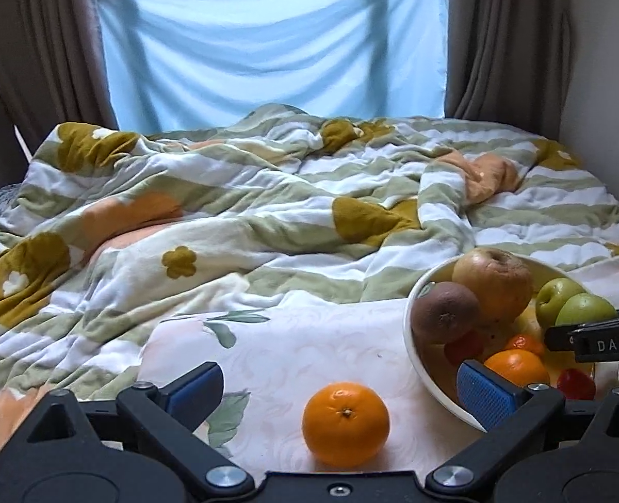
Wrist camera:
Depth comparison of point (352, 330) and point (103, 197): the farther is point (103, 197).
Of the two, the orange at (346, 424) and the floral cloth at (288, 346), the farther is the floral cloth.
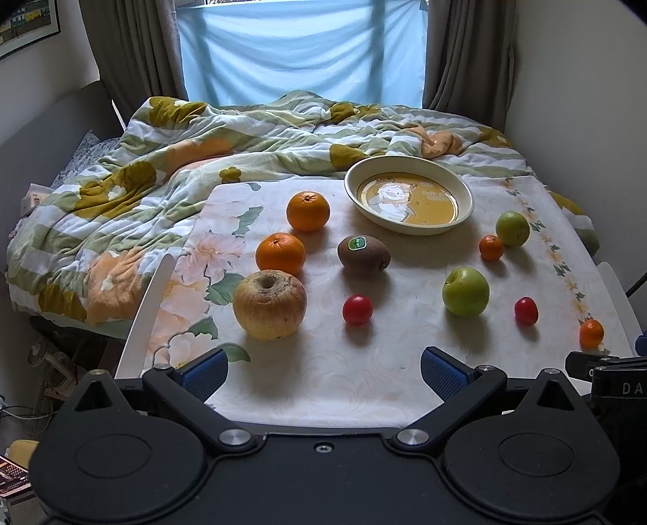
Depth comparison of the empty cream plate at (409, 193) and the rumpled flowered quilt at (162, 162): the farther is the rumpled flowered quilt.
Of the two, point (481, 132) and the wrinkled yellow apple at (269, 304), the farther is point (481, 132).
